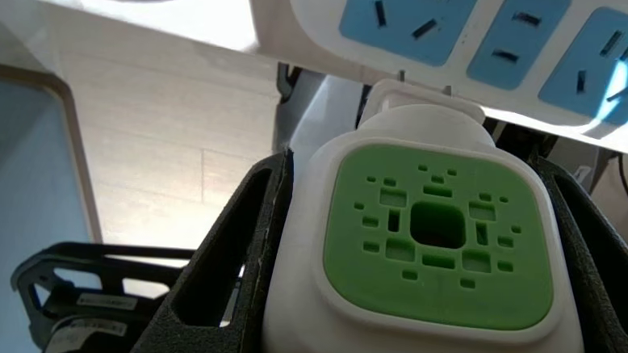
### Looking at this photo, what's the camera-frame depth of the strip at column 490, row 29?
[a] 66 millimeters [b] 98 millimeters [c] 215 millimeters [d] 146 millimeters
d

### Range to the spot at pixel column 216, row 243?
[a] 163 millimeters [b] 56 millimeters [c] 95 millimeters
c

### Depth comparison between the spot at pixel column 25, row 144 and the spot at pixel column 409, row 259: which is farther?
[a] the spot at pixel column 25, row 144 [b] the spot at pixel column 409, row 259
a

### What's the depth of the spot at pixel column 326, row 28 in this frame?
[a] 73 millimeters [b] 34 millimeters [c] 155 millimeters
c

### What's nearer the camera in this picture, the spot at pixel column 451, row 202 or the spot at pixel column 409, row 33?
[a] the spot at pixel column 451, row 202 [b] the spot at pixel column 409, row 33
a

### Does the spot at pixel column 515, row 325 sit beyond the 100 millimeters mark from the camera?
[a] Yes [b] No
b

